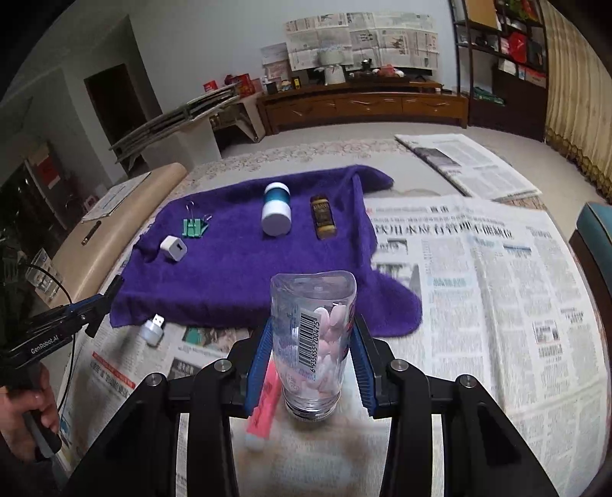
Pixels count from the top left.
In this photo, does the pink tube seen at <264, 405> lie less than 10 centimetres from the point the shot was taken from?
No.

